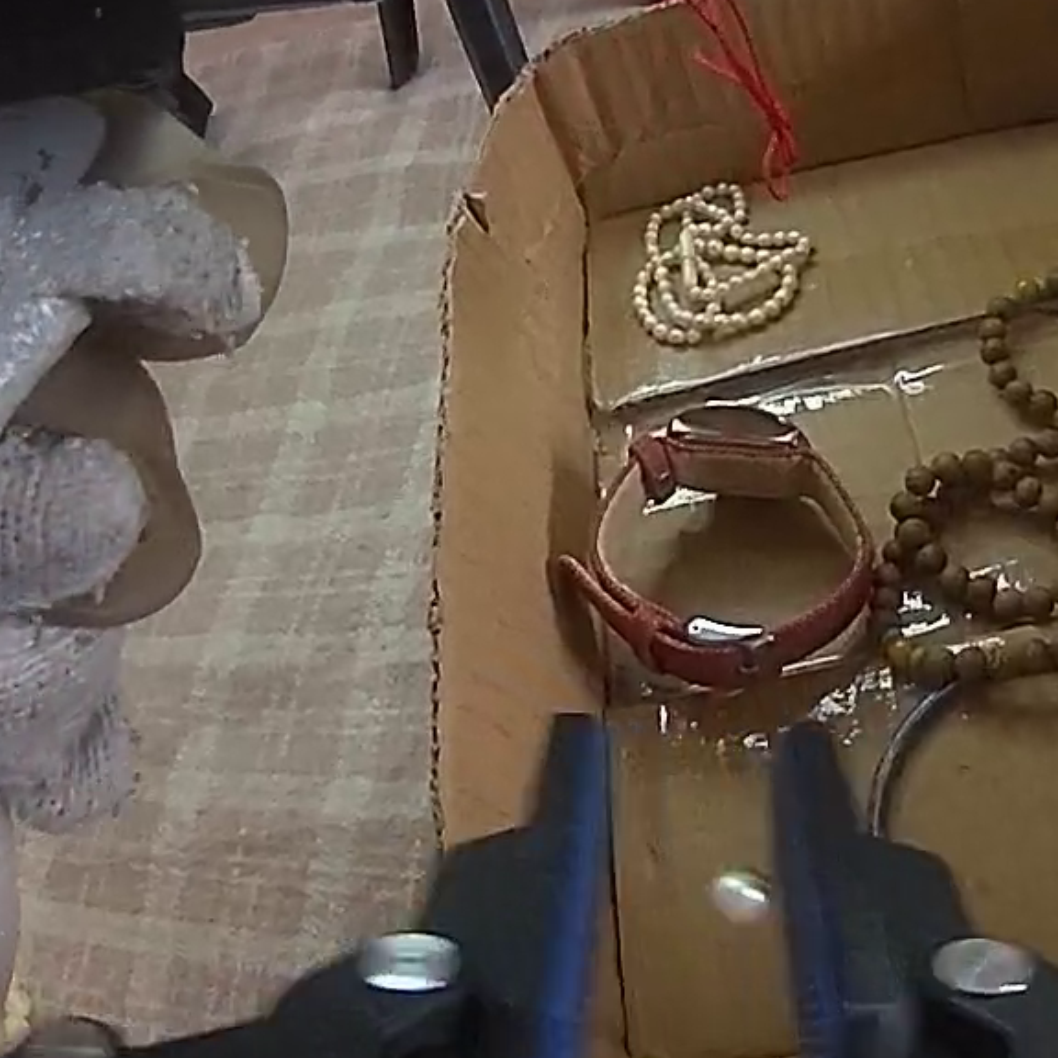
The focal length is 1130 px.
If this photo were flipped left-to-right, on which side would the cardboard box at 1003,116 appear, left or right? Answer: left
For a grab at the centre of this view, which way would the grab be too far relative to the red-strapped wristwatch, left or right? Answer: left
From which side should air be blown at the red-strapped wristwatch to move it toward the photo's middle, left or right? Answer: right
